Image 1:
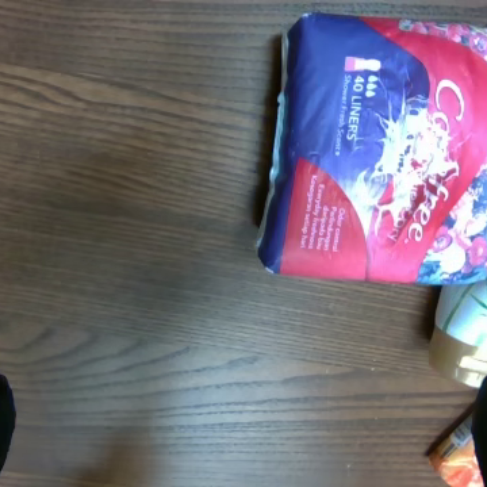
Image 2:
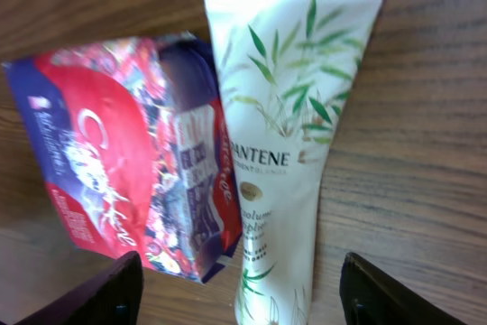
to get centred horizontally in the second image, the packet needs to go right.
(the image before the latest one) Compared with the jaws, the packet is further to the right in the image.
